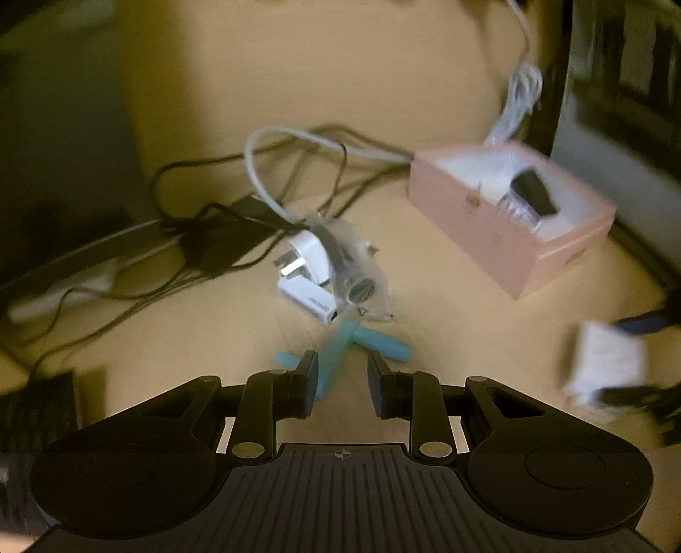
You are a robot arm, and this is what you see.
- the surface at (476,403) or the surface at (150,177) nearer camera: the surface at (476,403)
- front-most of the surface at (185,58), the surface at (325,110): the surface at (185,58)
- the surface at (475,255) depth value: 12.3 inches
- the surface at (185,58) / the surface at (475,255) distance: 14.4 inches
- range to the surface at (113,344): 9.6 inches
